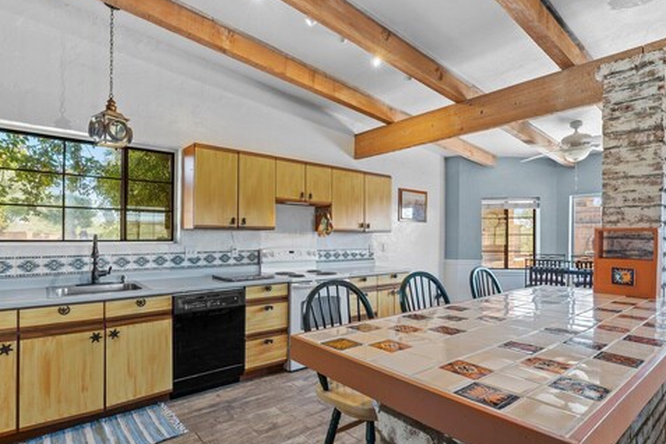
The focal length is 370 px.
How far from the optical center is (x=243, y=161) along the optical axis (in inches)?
141

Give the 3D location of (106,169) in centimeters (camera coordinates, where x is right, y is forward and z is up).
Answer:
(-201, 320, 46)

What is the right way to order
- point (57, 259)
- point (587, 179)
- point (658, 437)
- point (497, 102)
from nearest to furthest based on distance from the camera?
point (658, 437) < point (57, 259) < point (497, 102) < point (587, 179)

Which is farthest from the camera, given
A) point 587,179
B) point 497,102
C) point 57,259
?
point 587,179

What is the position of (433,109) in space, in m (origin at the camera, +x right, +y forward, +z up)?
(1.14, 4.39, 1.28)

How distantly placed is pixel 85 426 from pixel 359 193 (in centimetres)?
347

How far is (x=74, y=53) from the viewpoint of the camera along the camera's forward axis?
2988 mm

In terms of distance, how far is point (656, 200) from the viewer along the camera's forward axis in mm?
2455

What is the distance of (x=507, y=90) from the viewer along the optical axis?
11.5ft

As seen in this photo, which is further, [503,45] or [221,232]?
[221,232]

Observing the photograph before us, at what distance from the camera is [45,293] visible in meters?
2.49

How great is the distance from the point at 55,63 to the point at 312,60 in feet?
7.02

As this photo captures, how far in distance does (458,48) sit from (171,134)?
2645mm

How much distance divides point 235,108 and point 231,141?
36cm

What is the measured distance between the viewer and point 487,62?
3367 millimetres

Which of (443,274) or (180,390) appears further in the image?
(443,274)

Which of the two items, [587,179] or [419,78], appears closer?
[419,78]

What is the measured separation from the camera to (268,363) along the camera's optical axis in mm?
3335

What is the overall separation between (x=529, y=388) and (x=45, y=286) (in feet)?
10.8

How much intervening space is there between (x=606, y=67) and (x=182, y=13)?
3.11 m

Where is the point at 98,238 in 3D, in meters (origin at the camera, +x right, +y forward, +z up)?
(-2.04, 3.10, -0.14)

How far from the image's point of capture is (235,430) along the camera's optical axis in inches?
95.1

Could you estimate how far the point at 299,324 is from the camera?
3.56m
